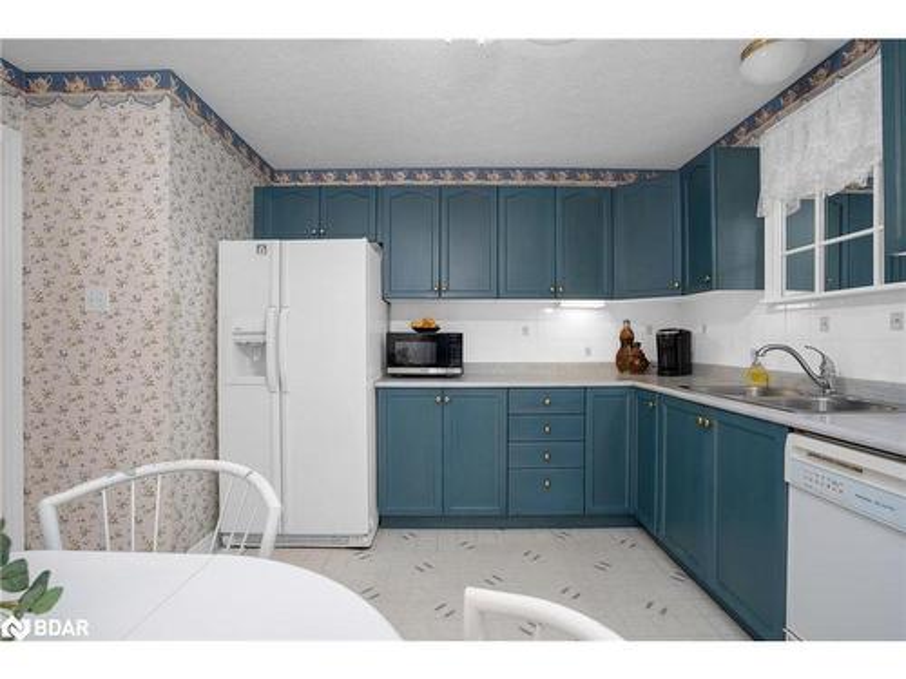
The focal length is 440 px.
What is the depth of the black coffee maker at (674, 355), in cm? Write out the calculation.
Edges: (674, 327), (674, 376)
True size: about 32.9 cm
Apparent size = 376 - 327 = 49 px
Distance from the camera = focal length * true size / apparent size = 440 * 32.9 / 49 = 295.4 cm
